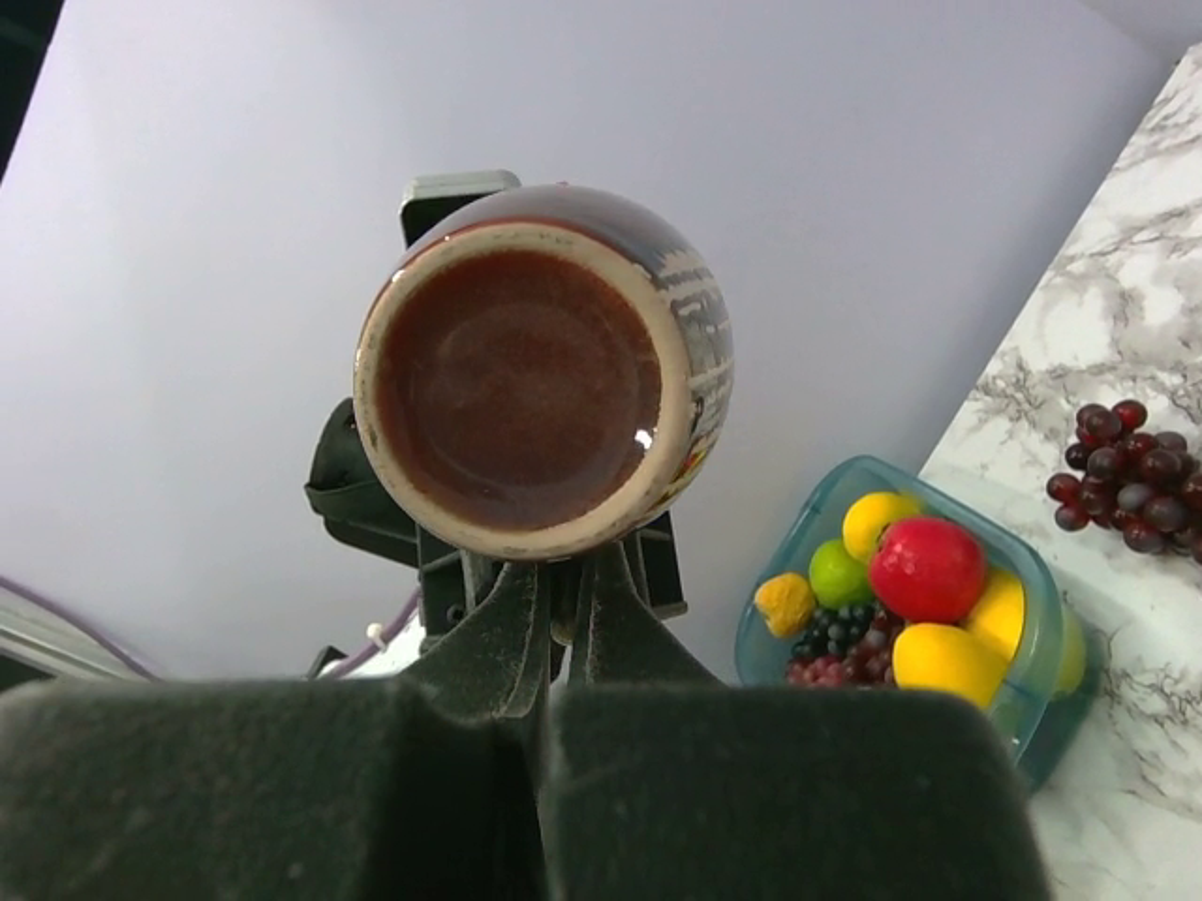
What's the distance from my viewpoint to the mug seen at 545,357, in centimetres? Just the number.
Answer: 10.6
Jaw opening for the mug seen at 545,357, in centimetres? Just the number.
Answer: 5.5
